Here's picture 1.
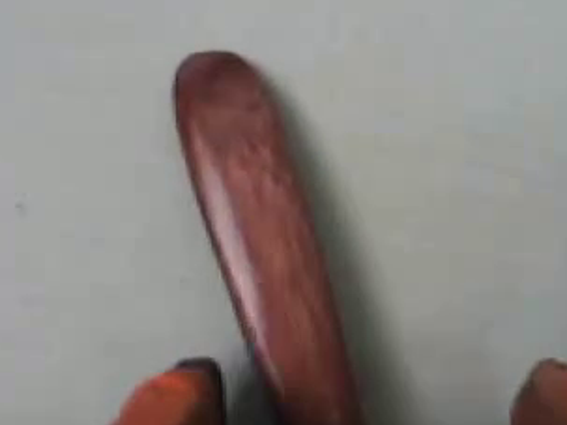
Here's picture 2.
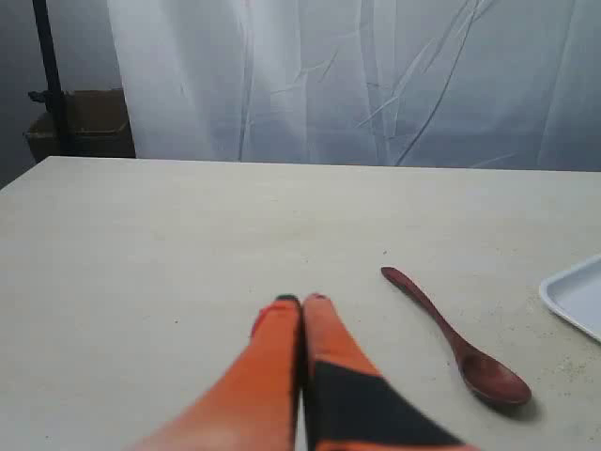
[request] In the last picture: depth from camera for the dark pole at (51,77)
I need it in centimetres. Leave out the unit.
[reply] 81.5
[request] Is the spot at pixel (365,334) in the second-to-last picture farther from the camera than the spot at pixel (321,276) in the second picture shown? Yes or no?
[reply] No
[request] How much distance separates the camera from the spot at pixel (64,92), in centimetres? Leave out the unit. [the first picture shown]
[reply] 13.4
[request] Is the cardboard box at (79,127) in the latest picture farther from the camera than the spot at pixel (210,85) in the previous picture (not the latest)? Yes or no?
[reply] Yes
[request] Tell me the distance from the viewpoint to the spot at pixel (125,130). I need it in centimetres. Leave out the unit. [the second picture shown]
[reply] 85.8
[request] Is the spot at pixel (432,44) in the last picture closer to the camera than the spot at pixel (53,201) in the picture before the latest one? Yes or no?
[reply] No
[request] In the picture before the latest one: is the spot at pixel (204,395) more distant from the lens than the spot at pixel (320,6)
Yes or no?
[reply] No
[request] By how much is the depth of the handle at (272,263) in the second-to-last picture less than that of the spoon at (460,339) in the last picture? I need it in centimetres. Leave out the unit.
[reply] 24.4
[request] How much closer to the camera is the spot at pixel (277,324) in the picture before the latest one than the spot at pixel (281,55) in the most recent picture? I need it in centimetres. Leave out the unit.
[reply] 64.4
